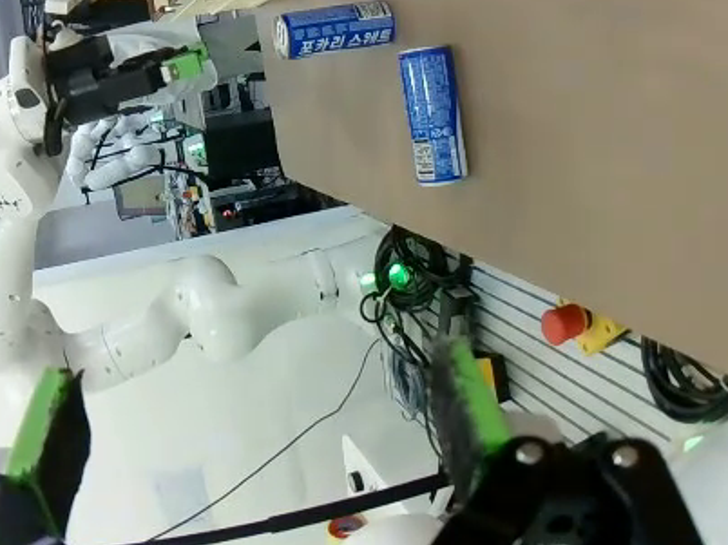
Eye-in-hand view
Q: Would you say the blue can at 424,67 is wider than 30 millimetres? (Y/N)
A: Y
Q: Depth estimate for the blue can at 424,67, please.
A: ~61.0 centimetres
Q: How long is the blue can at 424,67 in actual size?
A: ~13.3 centimetres
